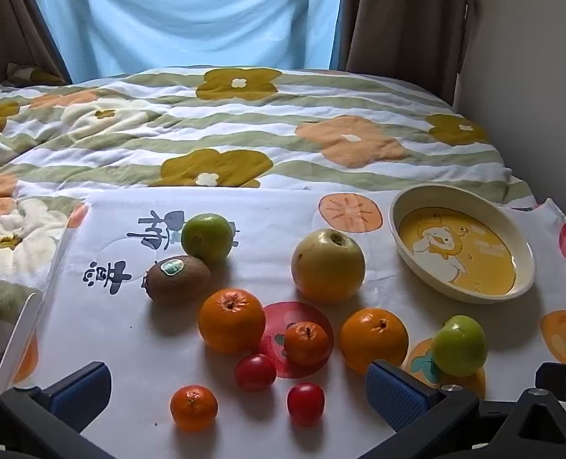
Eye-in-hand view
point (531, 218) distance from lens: 1.7 ft.
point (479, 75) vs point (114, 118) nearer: Point (114, 118).
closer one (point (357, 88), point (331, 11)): Point (357, 88).
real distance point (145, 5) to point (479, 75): 4.4 ft.
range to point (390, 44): 4.7 ft.
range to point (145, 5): 4.5 ft.
